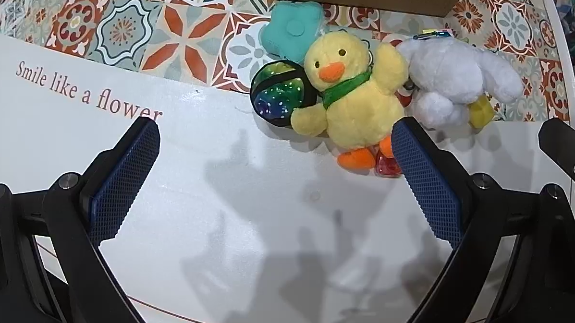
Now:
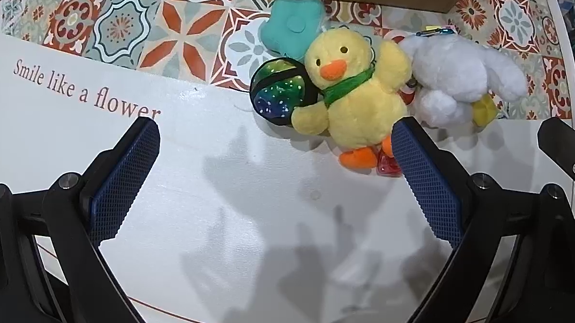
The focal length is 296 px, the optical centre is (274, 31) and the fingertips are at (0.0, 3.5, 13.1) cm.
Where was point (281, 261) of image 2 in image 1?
[282, 265]
